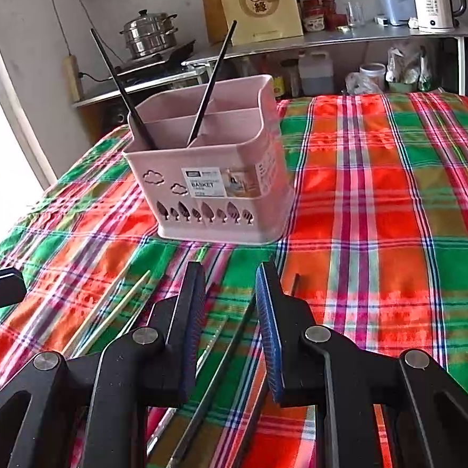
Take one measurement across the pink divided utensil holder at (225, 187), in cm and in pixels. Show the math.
True span: about 17.4 cm
Edges: (191, 87), (221, 241)
Span in pixels = sqrt((221 - 191)^2 + (241 - 87)^2) = 157 px
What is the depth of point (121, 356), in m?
0.069
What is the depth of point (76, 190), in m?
0.537
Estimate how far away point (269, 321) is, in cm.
8.6
